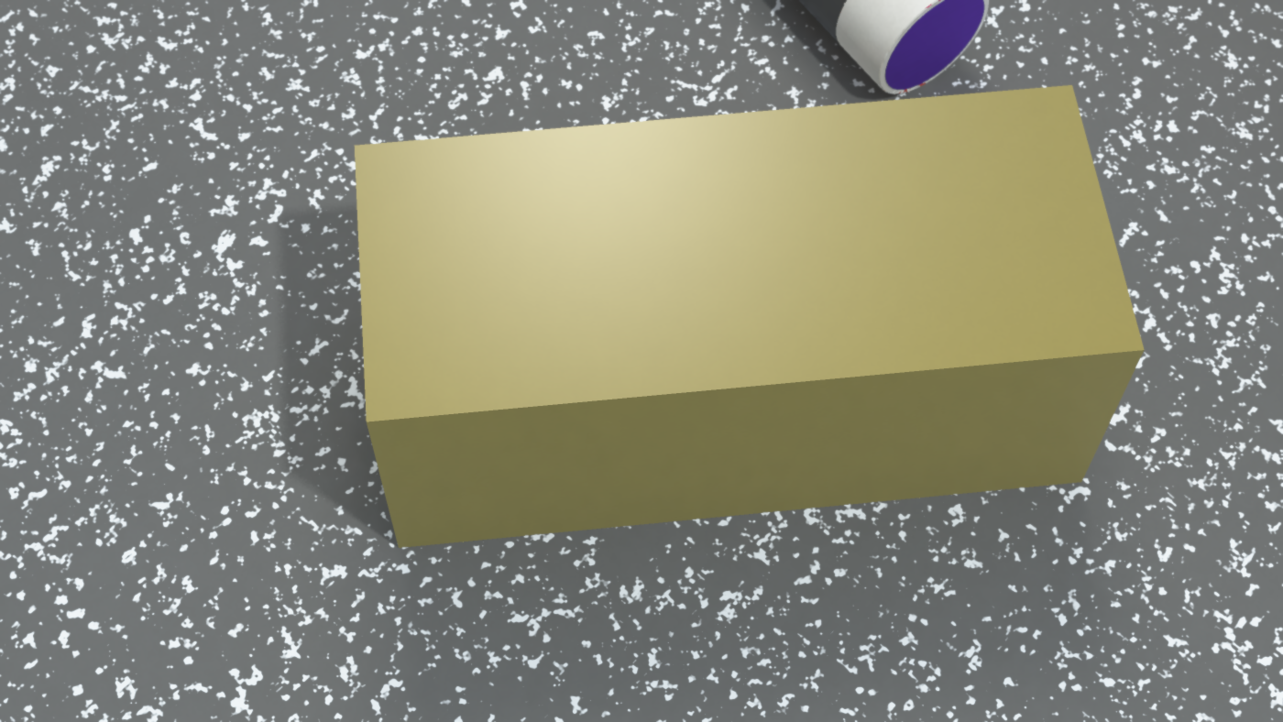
the block width, estimated (centimetres) = 6.6
the block length estimate (centimetres) = 11.6
